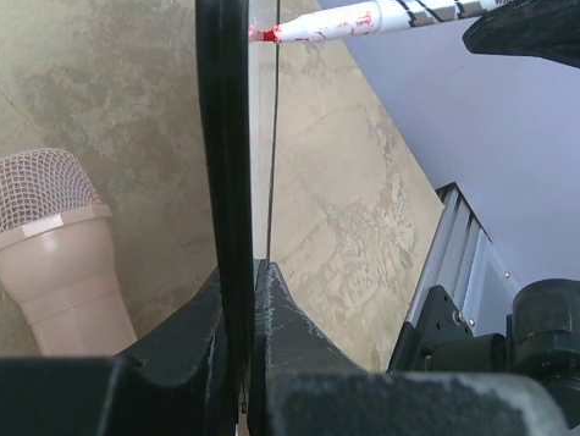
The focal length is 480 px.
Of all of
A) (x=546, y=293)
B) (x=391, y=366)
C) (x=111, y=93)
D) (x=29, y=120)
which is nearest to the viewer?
(x=29, y=120)

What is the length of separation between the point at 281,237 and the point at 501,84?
0.357m

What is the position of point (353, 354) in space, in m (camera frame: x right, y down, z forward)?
(0.046, 0.099, 0.351)

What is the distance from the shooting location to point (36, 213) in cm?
16.9

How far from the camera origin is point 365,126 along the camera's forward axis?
1.639 feet

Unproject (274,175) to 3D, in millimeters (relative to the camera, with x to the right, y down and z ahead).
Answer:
(-12, -32, 354)

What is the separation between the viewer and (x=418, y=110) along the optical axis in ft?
1.926

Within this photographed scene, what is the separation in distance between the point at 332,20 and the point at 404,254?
0.363 meters

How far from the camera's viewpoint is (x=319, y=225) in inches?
14.78

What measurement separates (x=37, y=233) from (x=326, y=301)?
0.223 meters

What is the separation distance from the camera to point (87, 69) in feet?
0.853

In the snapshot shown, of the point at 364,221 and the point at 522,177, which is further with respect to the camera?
the point at 522,177

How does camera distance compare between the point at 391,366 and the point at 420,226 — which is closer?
the point at 391,366

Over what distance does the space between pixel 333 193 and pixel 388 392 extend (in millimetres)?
372

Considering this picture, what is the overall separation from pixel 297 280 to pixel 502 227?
40.0 centimetres

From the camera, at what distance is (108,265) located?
18.7 cm

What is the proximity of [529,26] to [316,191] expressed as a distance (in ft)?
0.853

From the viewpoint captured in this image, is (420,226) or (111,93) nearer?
(111,93)

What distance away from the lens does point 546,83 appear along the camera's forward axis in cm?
51.8

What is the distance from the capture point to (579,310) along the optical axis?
314mm

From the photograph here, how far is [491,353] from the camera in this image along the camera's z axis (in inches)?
13.90

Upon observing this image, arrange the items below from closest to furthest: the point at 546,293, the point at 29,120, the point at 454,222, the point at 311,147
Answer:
the point at 29,120 < the point at 546,293 < the point at 311,147 < the point at 454,222

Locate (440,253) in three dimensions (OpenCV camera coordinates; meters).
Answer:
(0.161, 0.038, 0.515)
